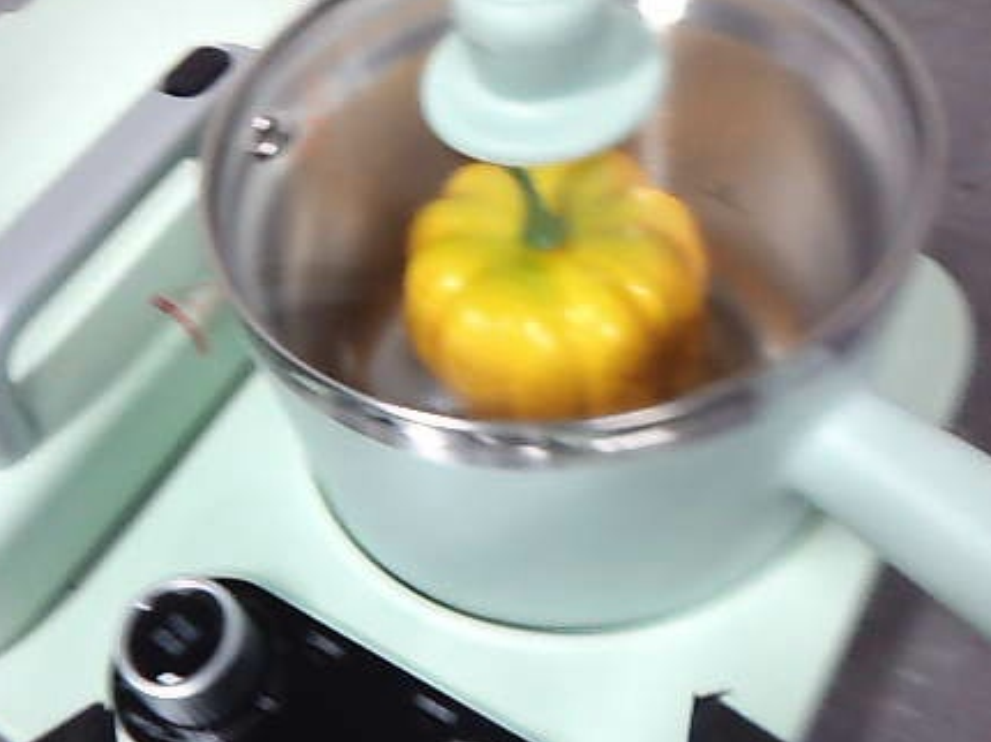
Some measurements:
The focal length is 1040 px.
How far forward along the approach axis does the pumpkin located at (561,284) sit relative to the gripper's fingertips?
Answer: 15.6 cm forward.
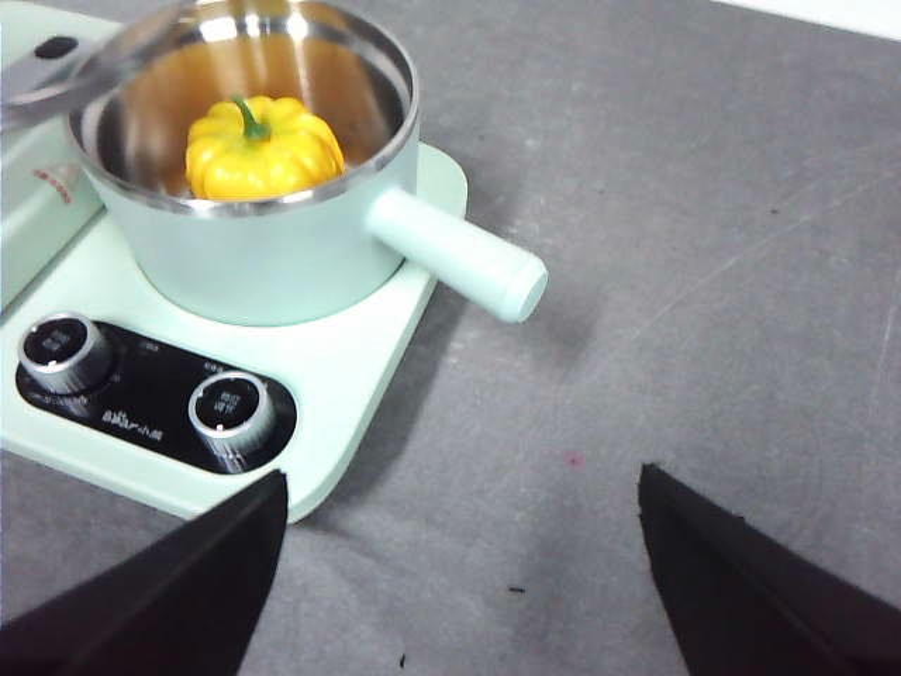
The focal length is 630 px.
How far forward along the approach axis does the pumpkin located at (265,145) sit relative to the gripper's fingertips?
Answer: 23.2 cm forward.
